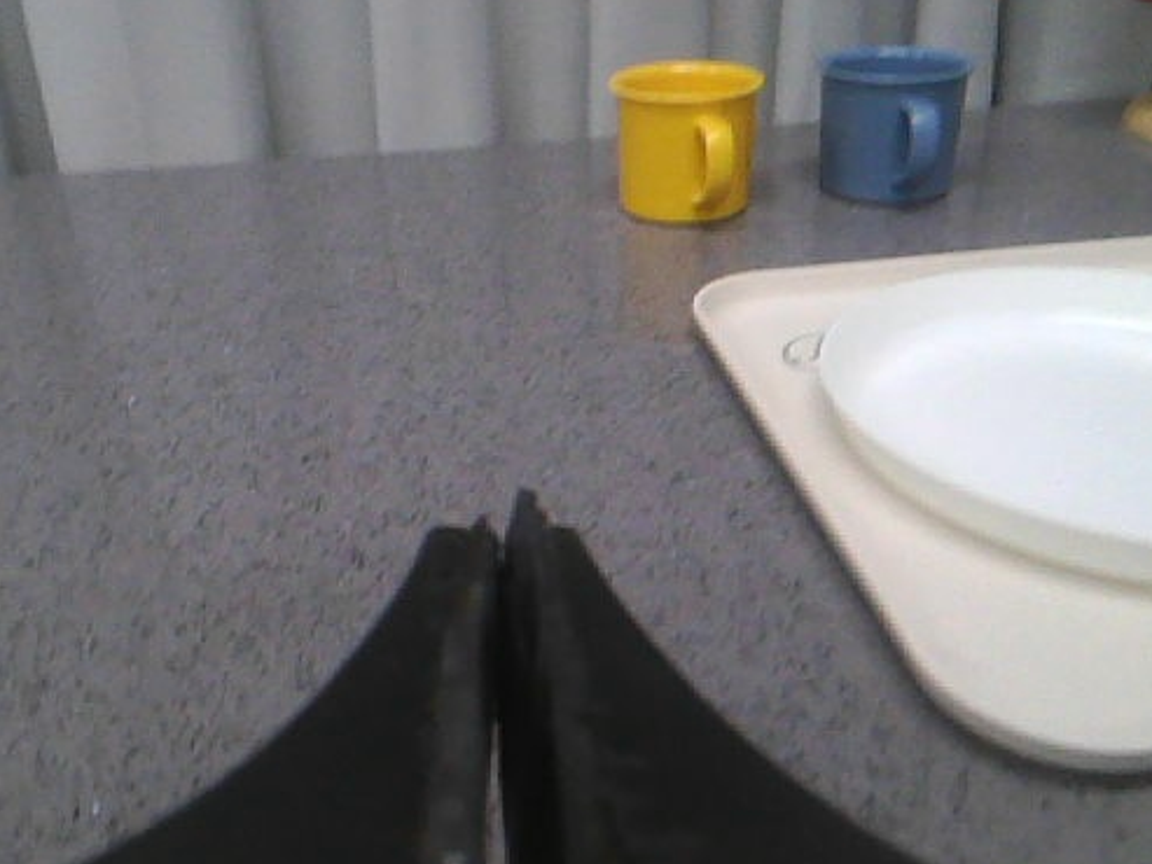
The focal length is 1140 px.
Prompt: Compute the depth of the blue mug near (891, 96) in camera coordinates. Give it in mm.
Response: About 556mm.

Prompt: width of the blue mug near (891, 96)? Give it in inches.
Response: Best guess: 2.6in.

